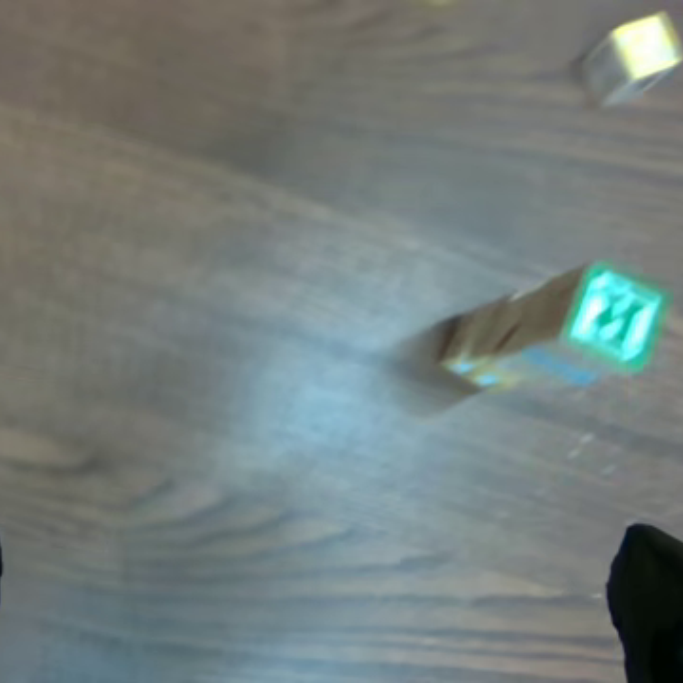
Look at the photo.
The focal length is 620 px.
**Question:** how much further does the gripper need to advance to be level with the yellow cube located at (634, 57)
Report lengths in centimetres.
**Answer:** 29.2 centimetres.

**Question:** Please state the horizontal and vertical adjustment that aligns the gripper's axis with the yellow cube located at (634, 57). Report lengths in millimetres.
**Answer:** Right 190 millimetres, up 65 millimetres.

